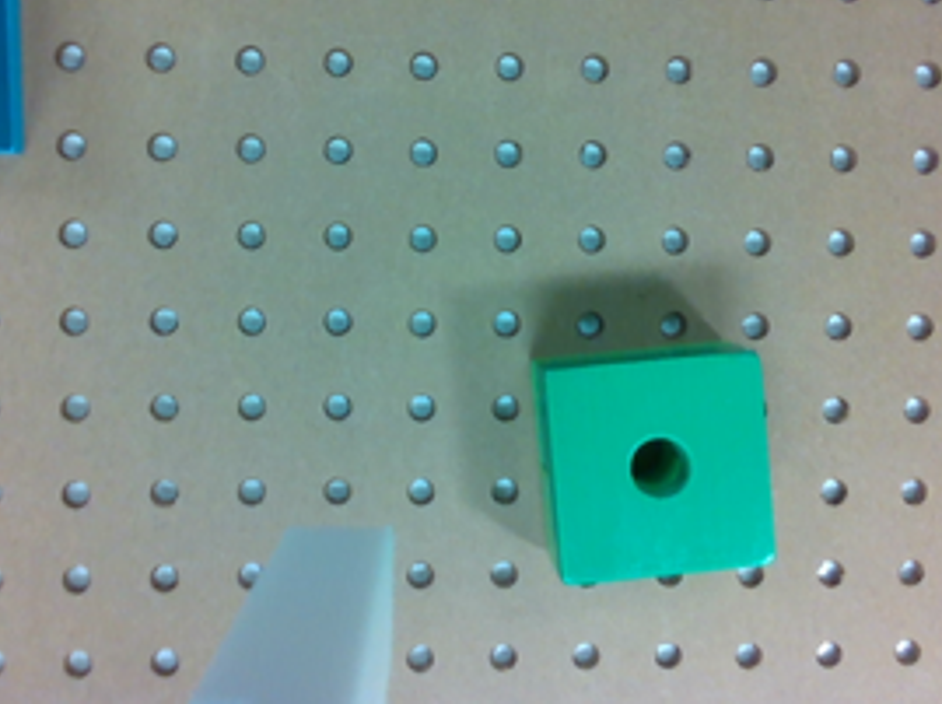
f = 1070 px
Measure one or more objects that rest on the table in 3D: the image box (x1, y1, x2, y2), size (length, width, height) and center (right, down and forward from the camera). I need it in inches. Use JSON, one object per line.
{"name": "green cube block", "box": [532, 343, 774, 585], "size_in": [2.3, 2.3, 1.2], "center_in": [1.9, 1.1, 11.9]}

